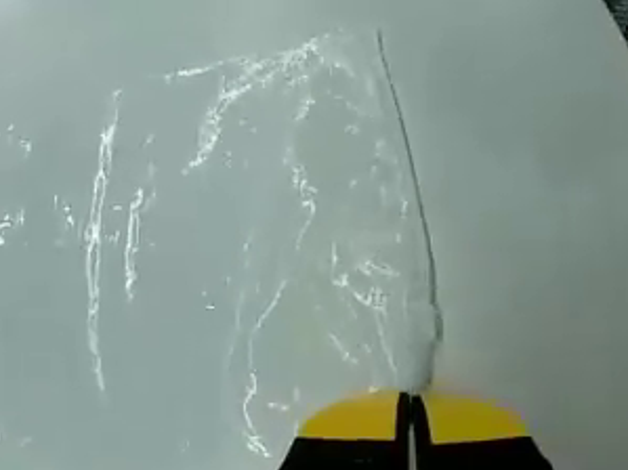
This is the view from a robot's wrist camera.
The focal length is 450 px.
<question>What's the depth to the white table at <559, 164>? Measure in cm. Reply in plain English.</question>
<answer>Somewhere near 15.5 centimeters.</answer>
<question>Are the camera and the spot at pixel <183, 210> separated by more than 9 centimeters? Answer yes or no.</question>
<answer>Yes.</answer>
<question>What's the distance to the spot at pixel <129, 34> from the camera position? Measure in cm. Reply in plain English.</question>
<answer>Estimated at 23.5 centimeters.</answer>
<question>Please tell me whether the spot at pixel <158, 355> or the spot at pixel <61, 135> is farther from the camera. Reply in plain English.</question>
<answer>The farther one is the spot at pixel <61, 135>.</answer>
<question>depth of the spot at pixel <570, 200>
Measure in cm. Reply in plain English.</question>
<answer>It's about 14.9 centimeters away.</answer>
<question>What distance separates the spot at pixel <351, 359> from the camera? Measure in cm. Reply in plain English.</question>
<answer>14.6 centimeters or so.</answer>
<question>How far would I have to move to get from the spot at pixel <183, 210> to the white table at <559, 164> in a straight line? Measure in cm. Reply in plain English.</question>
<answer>Approximately 15.4 centimeters.</answer>
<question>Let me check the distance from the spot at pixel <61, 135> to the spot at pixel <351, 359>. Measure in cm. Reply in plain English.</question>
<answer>About 19.1 centimeters.</answer>
